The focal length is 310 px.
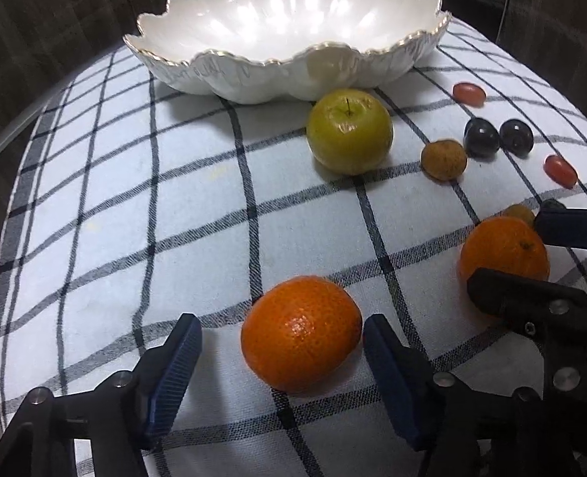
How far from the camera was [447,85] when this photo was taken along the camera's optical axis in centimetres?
22.2

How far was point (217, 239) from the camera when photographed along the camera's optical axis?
0.159m

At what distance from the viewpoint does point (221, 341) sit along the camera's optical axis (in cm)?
12.8

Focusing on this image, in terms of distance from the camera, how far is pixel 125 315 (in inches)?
5.35

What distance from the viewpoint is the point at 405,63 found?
168mm

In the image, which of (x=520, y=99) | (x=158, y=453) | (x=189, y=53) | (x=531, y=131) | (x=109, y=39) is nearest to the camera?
(x=158, y=453)

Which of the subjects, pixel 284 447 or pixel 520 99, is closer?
pixel 284 447

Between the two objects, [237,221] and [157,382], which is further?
[237,221]

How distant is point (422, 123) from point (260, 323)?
0.596 ft

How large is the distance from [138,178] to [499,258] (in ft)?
0.696

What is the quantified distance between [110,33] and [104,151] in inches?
20.29

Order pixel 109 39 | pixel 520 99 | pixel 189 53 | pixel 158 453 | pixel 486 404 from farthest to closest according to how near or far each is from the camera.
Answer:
pixel 109 39 > pixel 189 53 > pixel 520 99 > pixel 158 453 > pixel 486 404

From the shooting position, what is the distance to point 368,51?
0.149m

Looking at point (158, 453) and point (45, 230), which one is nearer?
point (158, 453)

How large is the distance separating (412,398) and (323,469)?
5.9 centimetres

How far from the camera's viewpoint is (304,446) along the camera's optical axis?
10.2 cm

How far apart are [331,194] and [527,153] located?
0.504 ft

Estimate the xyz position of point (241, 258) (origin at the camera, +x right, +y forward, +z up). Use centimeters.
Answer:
(-2.6, 15.2, -1.0)

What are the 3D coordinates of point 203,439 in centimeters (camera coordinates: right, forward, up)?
(-3.7, 10.5, -8.4)

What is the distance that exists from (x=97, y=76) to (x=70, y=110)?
75 mm

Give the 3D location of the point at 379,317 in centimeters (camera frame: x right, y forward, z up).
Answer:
(3.2, 11.0, -2.9)

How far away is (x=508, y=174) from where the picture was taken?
6.55 inches

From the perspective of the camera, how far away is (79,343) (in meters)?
0.128
